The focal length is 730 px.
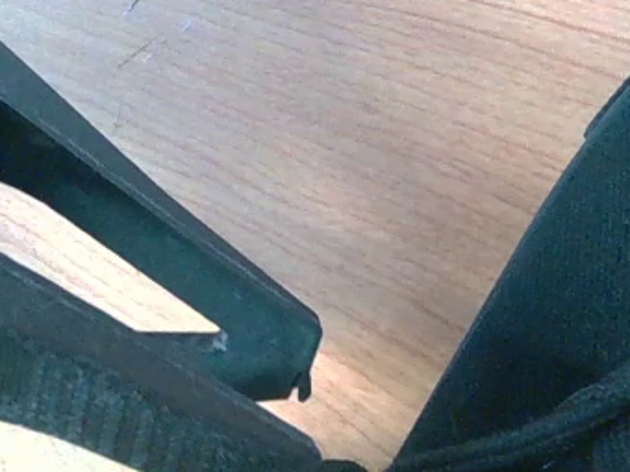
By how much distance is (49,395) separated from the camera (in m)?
0.073

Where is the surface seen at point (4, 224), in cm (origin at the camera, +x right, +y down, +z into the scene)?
(-10.5, -0.3, 25.8)

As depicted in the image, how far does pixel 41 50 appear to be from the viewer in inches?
11.20

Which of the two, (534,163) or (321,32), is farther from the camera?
(321,32)

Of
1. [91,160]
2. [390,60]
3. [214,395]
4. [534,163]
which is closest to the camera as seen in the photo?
[214,395]

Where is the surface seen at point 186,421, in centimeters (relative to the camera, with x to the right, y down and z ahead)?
(-1.4, 2.0, 7.8)

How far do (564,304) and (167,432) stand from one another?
0.218ft

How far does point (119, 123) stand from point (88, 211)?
141 mm

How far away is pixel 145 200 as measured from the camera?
110 millimetres

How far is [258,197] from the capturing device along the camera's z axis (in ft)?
0.658

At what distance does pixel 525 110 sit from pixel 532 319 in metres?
0.068

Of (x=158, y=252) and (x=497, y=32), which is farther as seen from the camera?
(x=497, y=32)

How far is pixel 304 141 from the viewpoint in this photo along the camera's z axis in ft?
0.653

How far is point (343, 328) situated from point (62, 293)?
101 mm

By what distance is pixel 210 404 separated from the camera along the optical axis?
0.267 ft

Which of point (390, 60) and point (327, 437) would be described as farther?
point (390, 60)

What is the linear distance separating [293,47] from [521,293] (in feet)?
0.398

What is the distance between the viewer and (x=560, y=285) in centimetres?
11.5

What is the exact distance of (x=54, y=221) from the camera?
0.244 m

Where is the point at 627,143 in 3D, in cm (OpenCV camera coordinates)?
(5.2, -1.6, 11.9)

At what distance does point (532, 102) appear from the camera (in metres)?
0.166

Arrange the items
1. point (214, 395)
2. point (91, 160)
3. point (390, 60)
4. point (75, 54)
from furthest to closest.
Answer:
point (75, 54) → point (390, 60) → point (91, 160) → point (214, 395)
